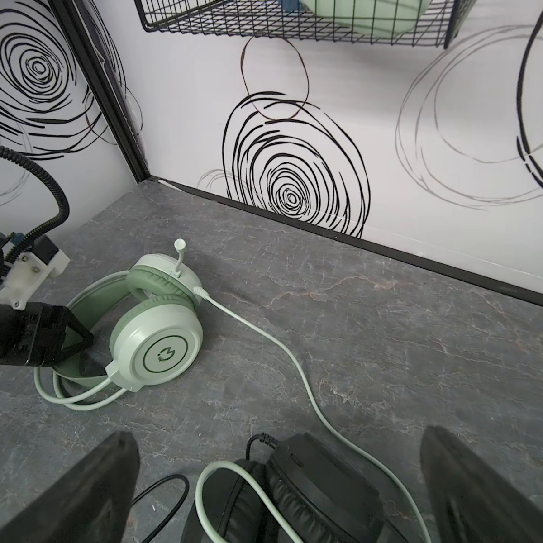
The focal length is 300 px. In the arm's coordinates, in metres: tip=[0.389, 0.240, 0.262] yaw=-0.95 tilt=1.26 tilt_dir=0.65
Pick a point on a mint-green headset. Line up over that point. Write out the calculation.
Mint-green headset: at (159, 347)
Going straight down, the gripper lands at: (300, 528)
Gap right in the image ≈ -0.151 m
Gap up in the image ≈ 0.157 m
Image right, in the arm's axes = (cos(yaw), sin(yaw)) = (cos(-0.95), sin(-0.95)) = (0.582, -0.813)
Image up, in the arm's axes = (-sin(yaw), cos(yaw)) = (0.813, 0.582)
Move = gap right × image right + gap up × image up = -0.151 × (0.582, -0.813) + 0.157 × (0.813, 0.582) = (0.040, 0.214) m
Target = tip + move = (0.389, 0.240) + (0.040, 0.214) = (0.429, 0.454) m
Distance to move = √(0.040² + 0.214²) = 0.218 m
Lined up before moving (within 0.02 m)? 0.218 ≥ 0.02, so no
